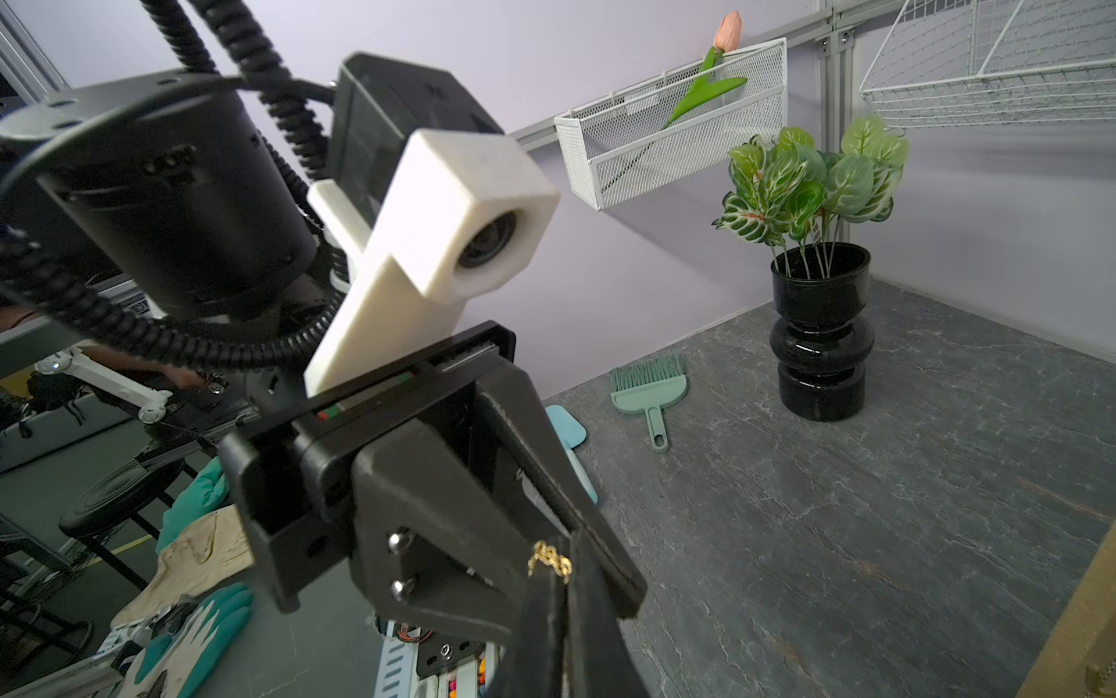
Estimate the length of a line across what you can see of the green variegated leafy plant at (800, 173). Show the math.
Physical size ≈ 14.5 cm
Opposite edges: (751, 139), (868, 220)
Apparent size = √((868 - 751)² + (220 - 139)²) = 142 px
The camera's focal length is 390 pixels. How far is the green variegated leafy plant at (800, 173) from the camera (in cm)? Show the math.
Depth = focal length · physical size / apparent size = 390 · 14.5 / 142 = 39.8 cm
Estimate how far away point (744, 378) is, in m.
0.575
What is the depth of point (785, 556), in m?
0.368
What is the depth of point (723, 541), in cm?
39.7
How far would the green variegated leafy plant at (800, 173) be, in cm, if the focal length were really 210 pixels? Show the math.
Depth = focal length · physical size / apparent size = 210 · 14.5 / 142 = 21.4 cm
